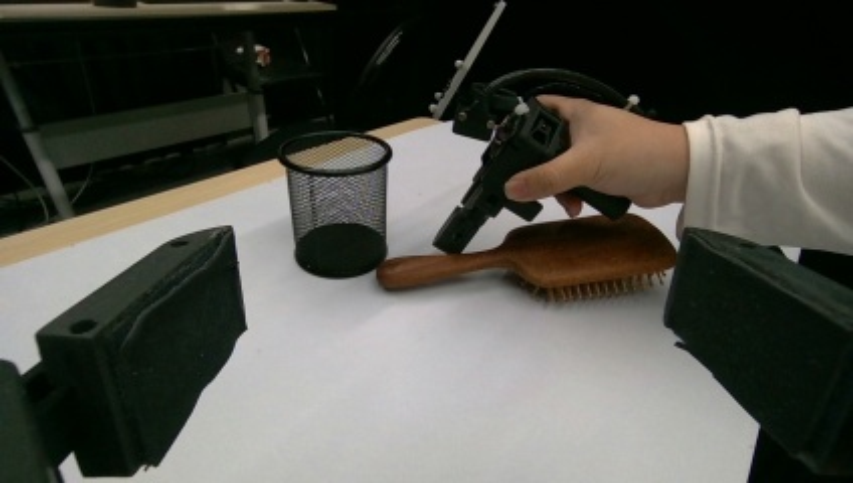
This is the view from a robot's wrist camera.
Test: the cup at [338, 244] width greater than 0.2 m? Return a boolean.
False
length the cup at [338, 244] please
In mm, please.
127
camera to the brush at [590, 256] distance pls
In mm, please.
348
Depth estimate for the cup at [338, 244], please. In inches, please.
13.9
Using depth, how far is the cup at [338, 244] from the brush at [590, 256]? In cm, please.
20.2
